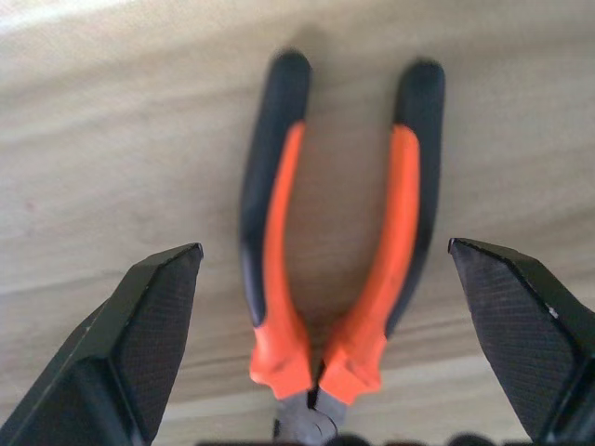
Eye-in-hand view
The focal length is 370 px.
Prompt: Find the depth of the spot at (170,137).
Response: It's 11.5 centimetres away.

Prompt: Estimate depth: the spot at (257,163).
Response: 10.0 centimetres.

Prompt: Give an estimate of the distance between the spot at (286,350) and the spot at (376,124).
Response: It comes to 7.6 centimetres.

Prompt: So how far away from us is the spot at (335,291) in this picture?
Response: I'd say 12.8 centimetres.

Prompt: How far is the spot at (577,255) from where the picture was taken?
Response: About 12.6 centimetres from the camera.

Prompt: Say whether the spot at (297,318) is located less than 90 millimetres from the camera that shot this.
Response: no

